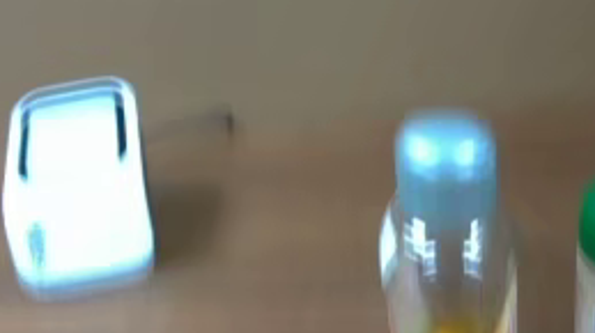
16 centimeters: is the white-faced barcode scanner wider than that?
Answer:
No.
